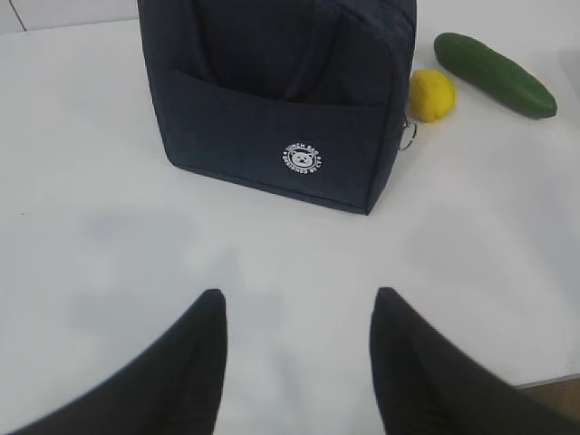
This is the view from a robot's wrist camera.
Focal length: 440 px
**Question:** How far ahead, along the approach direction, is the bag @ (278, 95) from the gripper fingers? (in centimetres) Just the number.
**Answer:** 25.8

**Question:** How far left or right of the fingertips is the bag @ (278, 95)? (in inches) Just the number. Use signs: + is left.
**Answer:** 0.5

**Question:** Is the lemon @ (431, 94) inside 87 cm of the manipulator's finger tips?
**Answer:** yes

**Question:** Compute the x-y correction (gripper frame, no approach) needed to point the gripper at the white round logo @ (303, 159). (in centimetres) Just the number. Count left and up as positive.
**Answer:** (-0.8, -3.2)

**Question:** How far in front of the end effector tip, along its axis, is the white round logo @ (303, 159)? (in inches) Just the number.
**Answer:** 10.9

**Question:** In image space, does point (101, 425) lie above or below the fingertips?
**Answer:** below

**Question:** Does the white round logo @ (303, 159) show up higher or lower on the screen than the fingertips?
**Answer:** higher

